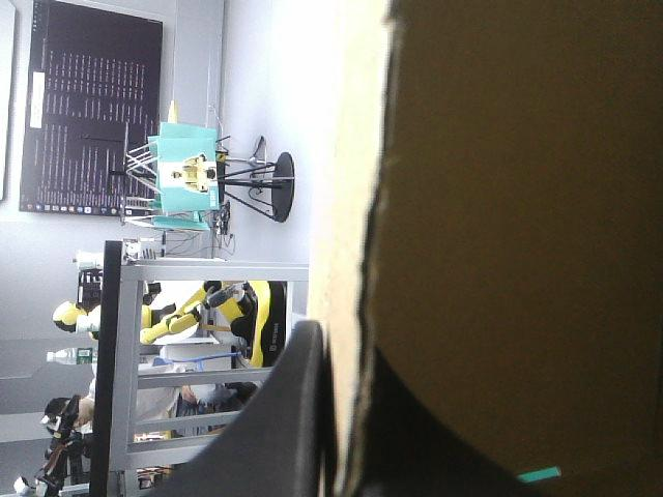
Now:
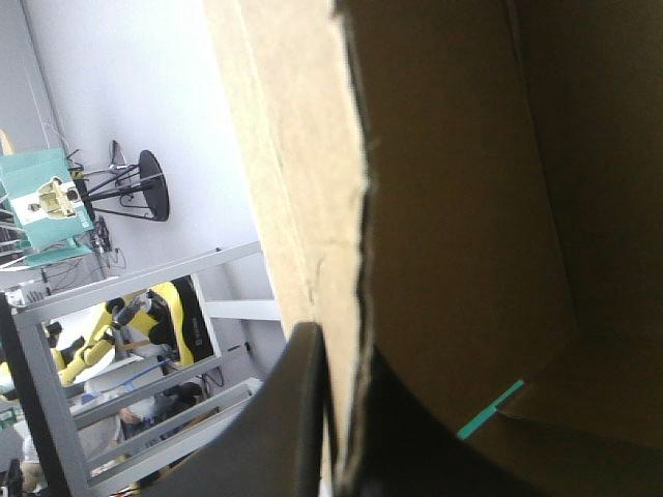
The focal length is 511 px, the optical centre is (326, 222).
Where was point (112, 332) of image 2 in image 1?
[201, 310]
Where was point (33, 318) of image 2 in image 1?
[139, 274]
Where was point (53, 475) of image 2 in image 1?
[101, 426]
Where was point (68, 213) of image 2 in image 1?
[202, 189]
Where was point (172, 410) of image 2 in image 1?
[227, 403]
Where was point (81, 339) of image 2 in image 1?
[173, 306]
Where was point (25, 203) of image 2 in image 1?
[170, 169]
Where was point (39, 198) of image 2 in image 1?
[183, 168]
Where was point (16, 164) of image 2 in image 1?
[174, 132]
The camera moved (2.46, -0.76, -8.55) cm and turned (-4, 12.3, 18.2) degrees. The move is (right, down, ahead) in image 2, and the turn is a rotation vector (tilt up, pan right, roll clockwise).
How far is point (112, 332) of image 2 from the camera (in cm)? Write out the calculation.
Same point in image 1: (201, 310)
Lens distortion: small
Corrected for the turn = (201, 310) rotated by (4, -12.3, -18.2) degrees = (112, 334)
Shift in y = 334 − 332 = 2 px, too small to triangulate
Depth by eye ≈ 320.1 cm
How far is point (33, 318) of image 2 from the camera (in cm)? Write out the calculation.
Same point in image 1: (139, 274)
Lens distortion: small
Corrected for the turn = (139, 274) rotated by (4, -12.3, -18.2) degrees = (30, 322)
Shift in y = 322 − 318 = 4 px, too small to triangulate
Depth by eye ≈ 154.8 cm
